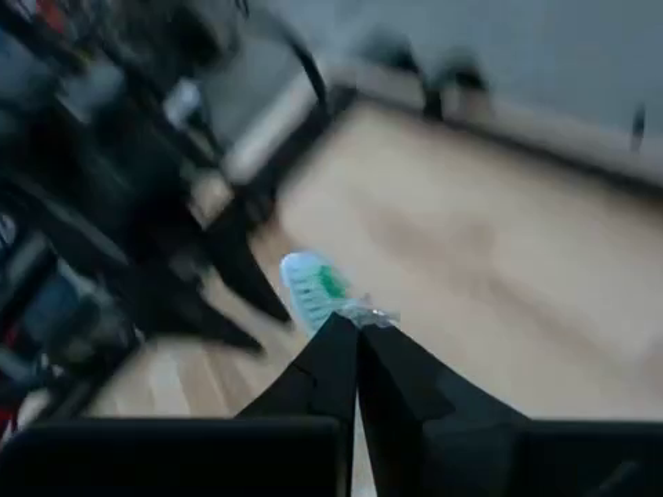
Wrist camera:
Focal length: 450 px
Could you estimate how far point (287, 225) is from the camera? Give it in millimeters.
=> Depth: 554 millimeters.
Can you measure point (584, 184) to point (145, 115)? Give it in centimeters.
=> They're about 31.8 centimeters apart.
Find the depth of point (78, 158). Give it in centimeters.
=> 25.1 centimeters.
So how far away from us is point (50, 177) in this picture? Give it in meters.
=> About 0.251 meters.
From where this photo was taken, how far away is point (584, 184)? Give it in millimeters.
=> 352 millimeters from the camera.
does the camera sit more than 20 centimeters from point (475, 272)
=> yes
